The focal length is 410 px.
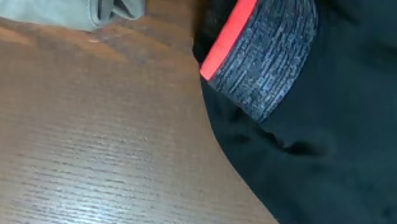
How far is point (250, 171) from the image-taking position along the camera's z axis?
0.936ft

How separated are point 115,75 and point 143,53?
2.3 centimetres

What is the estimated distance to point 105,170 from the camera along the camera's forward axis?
0.28 meters

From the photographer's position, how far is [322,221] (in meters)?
0.29

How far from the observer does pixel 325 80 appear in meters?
0.28

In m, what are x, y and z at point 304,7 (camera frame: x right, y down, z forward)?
(0.063, -0.062, 0.255)

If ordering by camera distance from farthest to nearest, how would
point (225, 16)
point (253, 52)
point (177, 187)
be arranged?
point (177, 187) > point (225, 16) > point (253, 52)

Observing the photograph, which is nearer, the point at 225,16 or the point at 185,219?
the point at 225,16

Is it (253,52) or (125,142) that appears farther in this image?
(125,142)

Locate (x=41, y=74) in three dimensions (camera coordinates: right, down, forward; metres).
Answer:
(-0.102, -0.024, 0.266)

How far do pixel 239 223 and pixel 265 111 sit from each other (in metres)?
0.08

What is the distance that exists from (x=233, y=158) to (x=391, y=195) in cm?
11.8

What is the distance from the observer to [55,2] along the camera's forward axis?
0.23m

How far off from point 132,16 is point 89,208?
12.9cm

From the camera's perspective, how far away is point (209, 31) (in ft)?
0.89

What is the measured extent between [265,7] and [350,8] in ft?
0.27

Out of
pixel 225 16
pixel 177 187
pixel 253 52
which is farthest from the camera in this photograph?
pixel 177 187

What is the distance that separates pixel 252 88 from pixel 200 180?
0.08 meters

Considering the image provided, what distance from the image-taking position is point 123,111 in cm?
27.4

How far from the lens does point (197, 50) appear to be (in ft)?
0.90

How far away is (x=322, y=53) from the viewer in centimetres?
27.7

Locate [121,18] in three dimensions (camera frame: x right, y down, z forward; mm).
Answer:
(-50, -60, 270)
